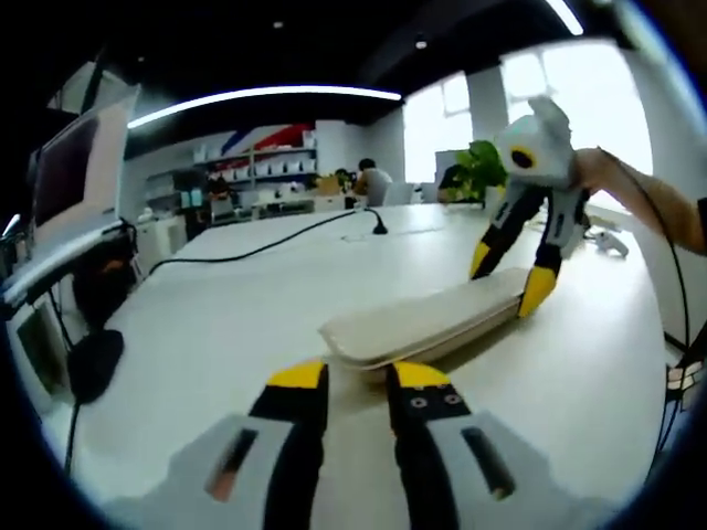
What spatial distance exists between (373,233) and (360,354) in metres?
0.454

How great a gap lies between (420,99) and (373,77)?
2.932 ft

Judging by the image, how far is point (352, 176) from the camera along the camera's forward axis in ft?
10.616

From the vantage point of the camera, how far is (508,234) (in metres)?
0.207

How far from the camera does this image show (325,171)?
4721 mm

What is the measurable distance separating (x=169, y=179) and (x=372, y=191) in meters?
4.070

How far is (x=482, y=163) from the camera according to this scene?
824 millimetres

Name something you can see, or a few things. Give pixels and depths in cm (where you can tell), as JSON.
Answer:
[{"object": "black cable", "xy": [265, 248]}, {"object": "long cream cutlery case", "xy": [420, 322], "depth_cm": 14.0}, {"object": "white table", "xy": [210, 320], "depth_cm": 20.2}]

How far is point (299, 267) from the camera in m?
0.351

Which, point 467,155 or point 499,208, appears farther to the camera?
point 467,155

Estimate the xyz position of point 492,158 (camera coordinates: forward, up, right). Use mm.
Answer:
(784, 436, 556)

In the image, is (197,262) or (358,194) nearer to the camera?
(197,262)

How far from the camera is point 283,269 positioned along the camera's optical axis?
13.46 inches

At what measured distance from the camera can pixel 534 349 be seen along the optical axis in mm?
140

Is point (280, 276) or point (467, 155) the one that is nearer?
point (280, 276)

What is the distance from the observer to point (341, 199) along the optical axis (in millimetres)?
2881

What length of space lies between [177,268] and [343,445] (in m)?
0.462

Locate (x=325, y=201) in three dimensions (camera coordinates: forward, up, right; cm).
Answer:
(278.6, 75.5, -42.8)
